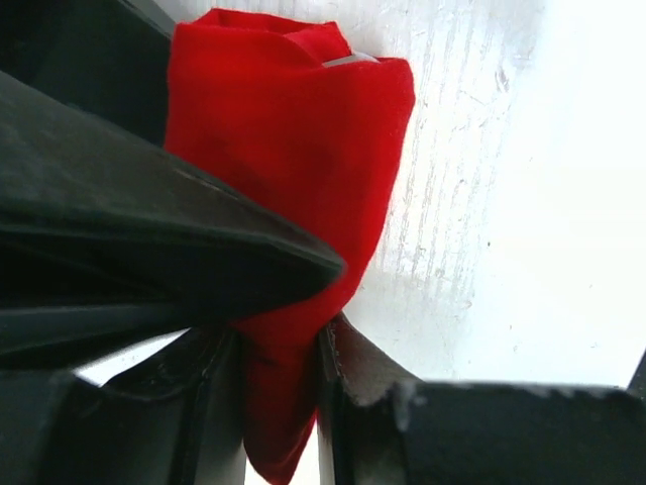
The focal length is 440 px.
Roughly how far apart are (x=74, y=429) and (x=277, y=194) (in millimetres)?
61

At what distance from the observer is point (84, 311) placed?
2.61 inches

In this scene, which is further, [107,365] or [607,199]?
[107,365]

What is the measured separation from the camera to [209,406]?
69 mm

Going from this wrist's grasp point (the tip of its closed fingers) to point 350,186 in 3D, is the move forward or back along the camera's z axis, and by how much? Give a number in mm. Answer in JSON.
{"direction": "back", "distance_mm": 57}

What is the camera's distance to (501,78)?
129 mm

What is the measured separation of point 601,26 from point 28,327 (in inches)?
6.03

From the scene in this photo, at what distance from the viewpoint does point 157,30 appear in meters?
0.10

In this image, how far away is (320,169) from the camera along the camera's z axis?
89mm

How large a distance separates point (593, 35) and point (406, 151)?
0.06 m

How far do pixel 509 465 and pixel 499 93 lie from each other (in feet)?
0.40

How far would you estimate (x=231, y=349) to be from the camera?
9.2 cm

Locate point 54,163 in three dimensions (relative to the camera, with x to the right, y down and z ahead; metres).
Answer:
(-0.031, -0.009, 0.049)

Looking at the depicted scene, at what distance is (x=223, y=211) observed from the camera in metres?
0.07

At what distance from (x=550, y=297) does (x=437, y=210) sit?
5.3cm

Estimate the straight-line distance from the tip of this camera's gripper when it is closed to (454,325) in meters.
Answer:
0.06

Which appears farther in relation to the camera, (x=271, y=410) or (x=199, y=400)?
(x=271, y=410)

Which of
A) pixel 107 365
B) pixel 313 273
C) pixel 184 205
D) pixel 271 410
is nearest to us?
pixel 184 205

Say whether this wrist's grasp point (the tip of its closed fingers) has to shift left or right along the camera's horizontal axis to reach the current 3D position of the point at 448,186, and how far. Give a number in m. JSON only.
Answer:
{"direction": "right", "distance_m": 0.053}

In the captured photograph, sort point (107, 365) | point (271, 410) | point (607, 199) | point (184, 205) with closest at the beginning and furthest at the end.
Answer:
point (184, 205) → point (271, 410) → point (607, 199) → point (107, 365)

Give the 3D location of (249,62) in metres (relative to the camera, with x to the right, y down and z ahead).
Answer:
(-0.014, -0.034, 0.083)

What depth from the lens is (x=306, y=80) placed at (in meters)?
0.08

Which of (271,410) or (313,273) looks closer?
(313,273)

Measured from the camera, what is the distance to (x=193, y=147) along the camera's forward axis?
0.09 meters

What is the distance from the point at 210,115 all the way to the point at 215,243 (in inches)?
1.25

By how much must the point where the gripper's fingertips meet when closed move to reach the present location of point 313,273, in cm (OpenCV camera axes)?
(1.1, -1.3, -6.3)

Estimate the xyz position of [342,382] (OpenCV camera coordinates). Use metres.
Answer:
(0.003, 0.023, 0.071)
